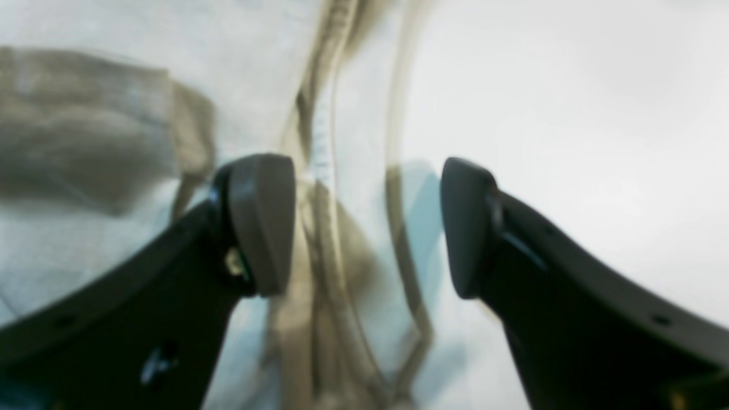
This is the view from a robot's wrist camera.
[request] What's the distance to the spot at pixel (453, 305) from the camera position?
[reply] About 12.1 centimetres.
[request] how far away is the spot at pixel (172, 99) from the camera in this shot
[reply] 11.1 centimetres from the camera.
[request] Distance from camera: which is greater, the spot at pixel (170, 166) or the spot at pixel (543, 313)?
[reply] The spot at pixel (170, 166) is farther.
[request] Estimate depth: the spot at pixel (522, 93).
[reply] It's about 11.8 centimetres away.
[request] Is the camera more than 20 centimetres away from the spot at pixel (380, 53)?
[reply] No
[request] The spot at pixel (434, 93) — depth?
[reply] About 12.0 centimetres from the camera.
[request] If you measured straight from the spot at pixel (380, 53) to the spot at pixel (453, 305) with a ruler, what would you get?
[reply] Just about 9.5 centimetres.
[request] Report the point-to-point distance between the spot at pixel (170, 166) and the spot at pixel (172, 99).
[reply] About 2.2 centimetres.
